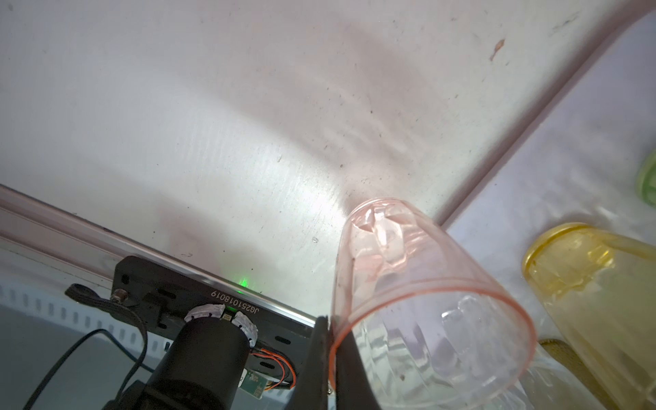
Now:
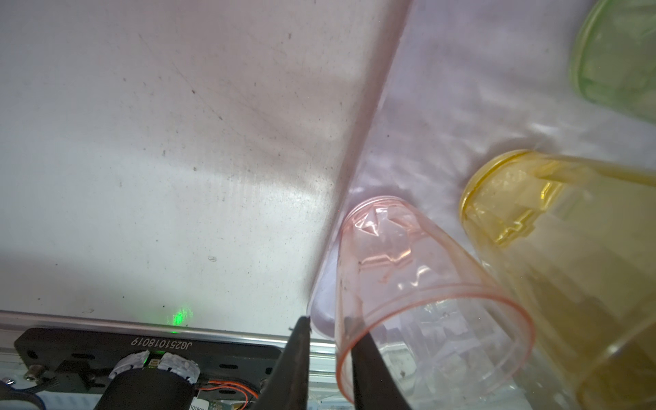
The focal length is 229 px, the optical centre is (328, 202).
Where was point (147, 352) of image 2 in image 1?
[223, 305]
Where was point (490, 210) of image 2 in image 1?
[562, 263]
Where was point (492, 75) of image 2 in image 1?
[583, 164]
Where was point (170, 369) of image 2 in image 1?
[240, 327]
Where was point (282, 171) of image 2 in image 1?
[405, 187]
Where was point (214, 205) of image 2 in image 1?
[340, 198]
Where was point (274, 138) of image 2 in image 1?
[411, 161]
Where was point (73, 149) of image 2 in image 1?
[259, 124]
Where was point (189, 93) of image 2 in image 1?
[367, 111]
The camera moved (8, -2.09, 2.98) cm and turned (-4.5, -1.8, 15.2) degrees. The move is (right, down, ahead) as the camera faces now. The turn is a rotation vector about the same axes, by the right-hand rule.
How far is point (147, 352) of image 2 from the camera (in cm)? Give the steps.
In image 1: (223, 305)
Lens distortion: small, but non-square pixels can throw off triangulation
Depth by eye: about 17.9 cm
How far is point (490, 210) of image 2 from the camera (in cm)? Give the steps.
In image 1: (562, 263)
Lens distortion: small
Corrected for the turn = (562, 263) rotated by (4.5, 1.8, -15.2) degrees = (581, 180)
Parallax in x = 581 - 490 = 91 px
Pixels from centre = 581 - 328 = 253 px
Depth = (focal length * move right - pixels from centre * move ahead) / parallax = (229 * 8 - 253 * 2.98) / 91 = (1832 - 753.94) / 91 = 1078.06 / 91 = 11.8 cm
